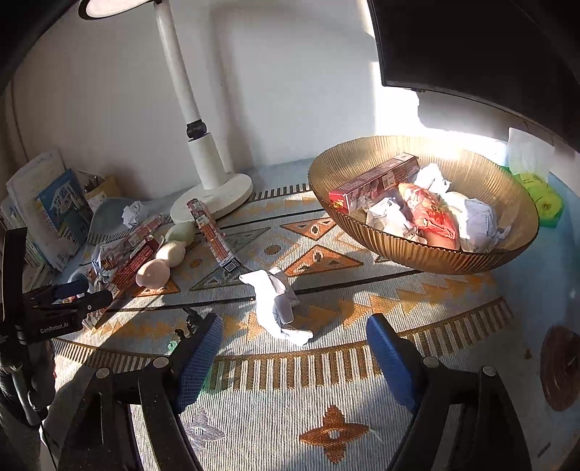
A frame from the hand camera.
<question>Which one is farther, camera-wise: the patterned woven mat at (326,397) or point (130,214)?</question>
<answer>point (130,214)</answer>
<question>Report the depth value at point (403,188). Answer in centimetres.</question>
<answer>20.4</answer>
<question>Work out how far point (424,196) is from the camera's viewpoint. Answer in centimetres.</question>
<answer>17.7</answer>
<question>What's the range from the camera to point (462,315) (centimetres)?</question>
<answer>14.9</answer>
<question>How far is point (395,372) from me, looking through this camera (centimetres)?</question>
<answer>7.5</answer>
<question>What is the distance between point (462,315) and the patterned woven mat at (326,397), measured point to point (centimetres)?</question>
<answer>13.4</answer>
